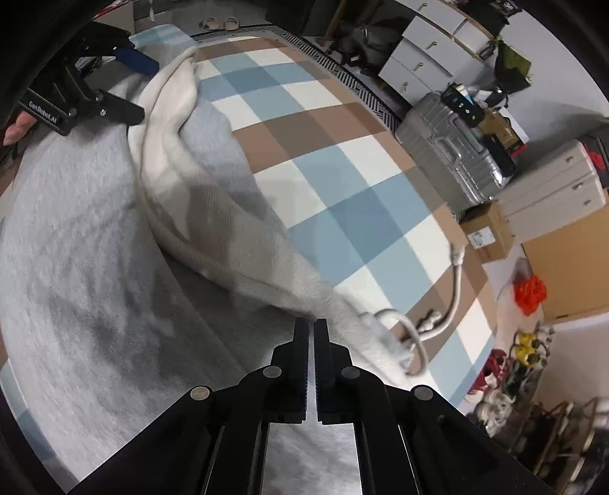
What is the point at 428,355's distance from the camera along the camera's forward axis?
8.31 inches

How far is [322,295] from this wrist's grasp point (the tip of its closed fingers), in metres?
0.039

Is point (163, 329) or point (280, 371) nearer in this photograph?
point (280, 371)

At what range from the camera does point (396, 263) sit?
232mm

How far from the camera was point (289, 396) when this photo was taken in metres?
0.072

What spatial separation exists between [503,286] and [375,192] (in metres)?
1.209

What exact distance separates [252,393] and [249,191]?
16.9cm

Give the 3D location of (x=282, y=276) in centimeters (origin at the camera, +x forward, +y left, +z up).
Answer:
(16.4, 1.9, -1.1)

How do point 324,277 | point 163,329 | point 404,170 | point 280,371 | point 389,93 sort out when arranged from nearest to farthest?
point 280,371 → point 163,329 → point 324,277 → point 404,170 → point 389,93

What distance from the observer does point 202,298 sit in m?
0.154

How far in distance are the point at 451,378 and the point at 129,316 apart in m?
0.320

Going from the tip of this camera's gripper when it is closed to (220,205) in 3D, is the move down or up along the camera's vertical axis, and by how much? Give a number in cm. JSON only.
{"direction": "up", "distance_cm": 7.9}

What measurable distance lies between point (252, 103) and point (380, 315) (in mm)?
286

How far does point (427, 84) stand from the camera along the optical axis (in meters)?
0.784

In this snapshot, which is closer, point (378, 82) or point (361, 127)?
point (361, 127)

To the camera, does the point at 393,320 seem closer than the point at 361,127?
Yes

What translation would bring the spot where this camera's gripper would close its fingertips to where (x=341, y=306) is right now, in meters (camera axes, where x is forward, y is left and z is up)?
(0.037, -0.022, 0.004)

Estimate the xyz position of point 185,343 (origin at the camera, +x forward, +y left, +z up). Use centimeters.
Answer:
(13.6, 8.3, -5.6)

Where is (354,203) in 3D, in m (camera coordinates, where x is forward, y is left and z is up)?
(0.238, -0.047, 0.059)

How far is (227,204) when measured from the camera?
0.548ft

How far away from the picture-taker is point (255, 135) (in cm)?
23.0

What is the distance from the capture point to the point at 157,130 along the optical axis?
0.165m

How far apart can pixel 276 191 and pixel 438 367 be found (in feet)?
0.827

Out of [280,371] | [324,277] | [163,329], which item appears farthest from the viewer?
[324,277]

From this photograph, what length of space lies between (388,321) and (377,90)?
4.381 feet

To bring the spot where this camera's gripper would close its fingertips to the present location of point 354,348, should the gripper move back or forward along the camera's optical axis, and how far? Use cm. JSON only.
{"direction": "forward", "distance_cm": 3.2}

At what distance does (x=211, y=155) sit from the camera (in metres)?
0.190
